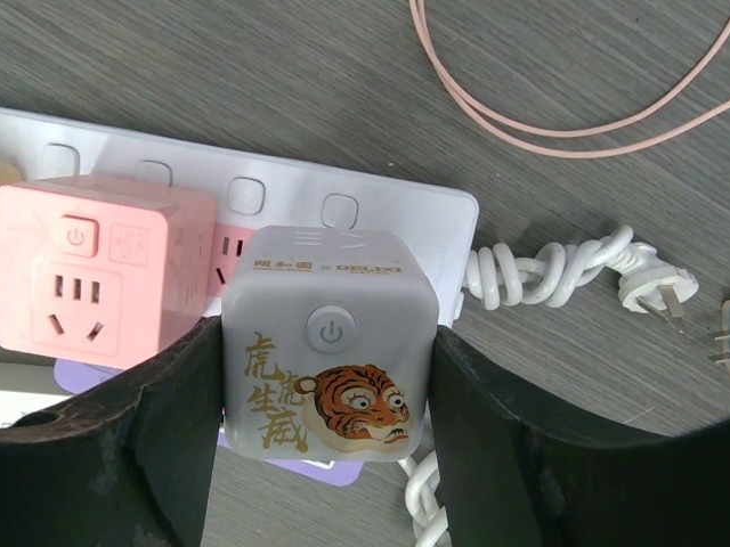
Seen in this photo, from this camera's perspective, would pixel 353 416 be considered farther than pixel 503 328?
No

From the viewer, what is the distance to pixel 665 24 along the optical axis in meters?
0.236

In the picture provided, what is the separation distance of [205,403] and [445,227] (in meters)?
0.138

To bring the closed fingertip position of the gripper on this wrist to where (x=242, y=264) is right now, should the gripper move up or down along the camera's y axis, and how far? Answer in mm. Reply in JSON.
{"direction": "up", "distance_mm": 20}

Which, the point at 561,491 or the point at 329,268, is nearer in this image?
the point at 561,491

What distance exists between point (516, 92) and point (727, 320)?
16.2 centimetres

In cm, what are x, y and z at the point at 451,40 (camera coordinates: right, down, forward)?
(4.0, -11.0, 23.4)

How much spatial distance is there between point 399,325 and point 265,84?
16.0cm

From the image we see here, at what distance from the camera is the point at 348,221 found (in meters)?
0.221

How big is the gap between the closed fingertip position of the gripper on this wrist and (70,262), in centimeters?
9.1

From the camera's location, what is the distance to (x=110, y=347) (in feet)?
0.548

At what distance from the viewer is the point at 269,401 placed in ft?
0.418

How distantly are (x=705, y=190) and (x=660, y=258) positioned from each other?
0.126 feet

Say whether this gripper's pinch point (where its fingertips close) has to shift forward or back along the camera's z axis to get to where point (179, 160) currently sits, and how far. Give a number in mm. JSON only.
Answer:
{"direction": "forward", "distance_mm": 62}

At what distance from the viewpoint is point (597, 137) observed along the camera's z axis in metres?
0.245

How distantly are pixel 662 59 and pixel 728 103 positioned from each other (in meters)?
0.038

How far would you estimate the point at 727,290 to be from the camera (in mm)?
264

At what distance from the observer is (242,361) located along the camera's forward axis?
0.125 m

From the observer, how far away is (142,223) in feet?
0.516

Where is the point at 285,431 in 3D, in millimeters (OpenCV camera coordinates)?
(-21, 42, 129)

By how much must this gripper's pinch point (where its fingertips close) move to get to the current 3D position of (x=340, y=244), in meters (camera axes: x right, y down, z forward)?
(0.004, -0.026, 0.005)

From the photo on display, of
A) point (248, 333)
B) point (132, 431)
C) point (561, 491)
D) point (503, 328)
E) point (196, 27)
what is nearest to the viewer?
point (561, 491)

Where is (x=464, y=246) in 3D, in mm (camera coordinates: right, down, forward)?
(44, -12, 225)

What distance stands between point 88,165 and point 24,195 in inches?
2.42

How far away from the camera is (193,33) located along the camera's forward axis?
0.228 metres

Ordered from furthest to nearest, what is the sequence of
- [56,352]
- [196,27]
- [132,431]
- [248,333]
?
[196,27] > [56,352] > [248,333] > [132,431]

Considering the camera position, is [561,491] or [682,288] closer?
[561,491]
